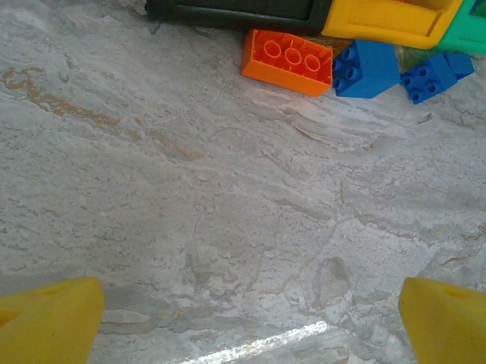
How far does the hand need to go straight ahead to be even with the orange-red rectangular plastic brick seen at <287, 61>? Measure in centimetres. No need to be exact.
15 cm
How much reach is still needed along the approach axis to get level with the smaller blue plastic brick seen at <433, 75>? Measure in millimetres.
197 mm
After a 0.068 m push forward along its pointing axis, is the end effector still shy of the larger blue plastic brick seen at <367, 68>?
yes
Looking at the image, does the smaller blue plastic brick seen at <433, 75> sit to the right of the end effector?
yes
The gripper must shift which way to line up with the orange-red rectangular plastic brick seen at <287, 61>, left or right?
right
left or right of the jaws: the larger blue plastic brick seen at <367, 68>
right
